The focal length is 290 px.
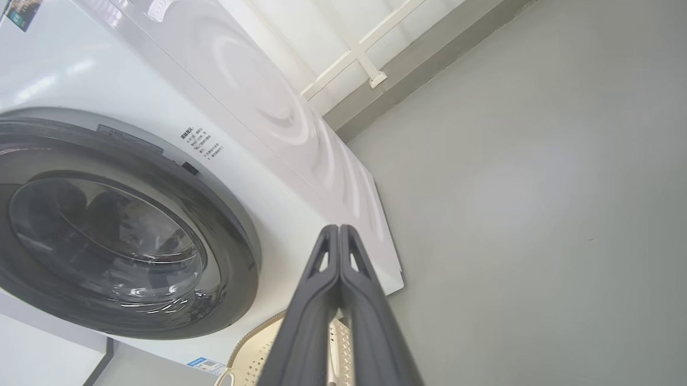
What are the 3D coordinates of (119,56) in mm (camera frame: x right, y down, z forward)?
(-257, -157, 327)

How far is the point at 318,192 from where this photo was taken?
536 millimetres

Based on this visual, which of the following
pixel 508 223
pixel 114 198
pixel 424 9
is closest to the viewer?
pixel 114 198

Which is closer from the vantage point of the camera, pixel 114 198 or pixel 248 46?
pixel 114 198

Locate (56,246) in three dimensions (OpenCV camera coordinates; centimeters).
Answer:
(-51.9, 9.7, 49.0)

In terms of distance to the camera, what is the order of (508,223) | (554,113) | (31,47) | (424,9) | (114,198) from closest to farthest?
(31,47), (114,198), (508,223), (554,113), (424,9)

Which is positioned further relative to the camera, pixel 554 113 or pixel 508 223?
pixel 554 113

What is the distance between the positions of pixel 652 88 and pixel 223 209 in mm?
819

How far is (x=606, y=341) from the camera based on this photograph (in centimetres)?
37.4

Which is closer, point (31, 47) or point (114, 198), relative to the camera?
point (31, 47)

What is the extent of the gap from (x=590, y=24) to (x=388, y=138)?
25.83 inches

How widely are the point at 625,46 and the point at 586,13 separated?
257 mm

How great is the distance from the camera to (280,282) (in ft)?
1.91

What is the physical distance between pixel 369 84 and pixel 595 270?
122.0 centimetres

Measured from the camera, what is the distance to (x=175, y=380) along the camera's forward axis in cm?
99.9

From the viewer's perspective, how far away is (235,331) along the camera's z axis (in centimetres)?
67.4

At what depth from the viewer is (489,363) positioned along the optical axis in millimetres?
446

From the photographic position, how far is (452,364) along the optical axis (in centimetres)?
47.9

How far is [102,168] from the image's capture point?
36.3 cm

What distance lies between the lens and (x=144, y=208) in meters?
0.46

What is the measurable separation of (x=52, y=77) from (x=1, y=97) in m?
0.09

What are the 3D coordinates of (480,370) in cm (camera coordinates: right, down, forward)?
(21.3, 27.7, 44.6)

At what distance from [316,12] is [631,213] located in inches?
52.86
